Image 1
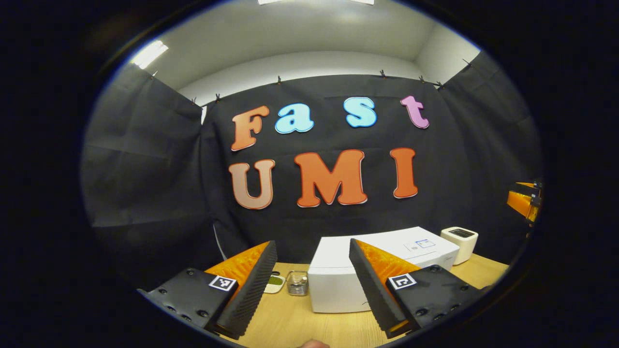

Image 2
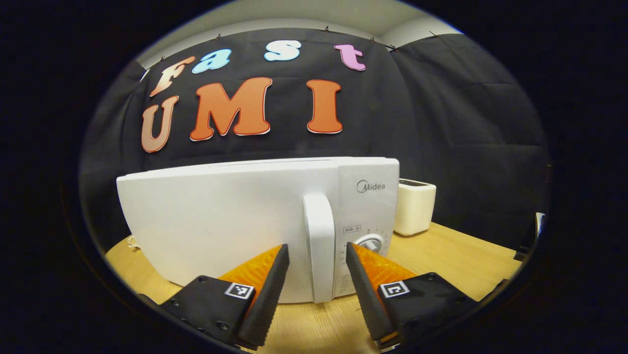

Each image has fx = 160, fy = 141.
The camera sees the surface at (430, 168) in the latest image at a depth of 23.5 inches.
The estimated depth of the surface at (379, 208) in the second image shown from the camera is 6.1 inches.
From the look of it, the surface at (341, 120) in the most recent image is 24.8 inches from the camera.
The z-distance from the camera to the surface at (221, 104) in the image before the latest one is 38.4 inches.
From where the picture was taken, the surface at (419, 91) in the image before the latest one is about 28.8 inches away.
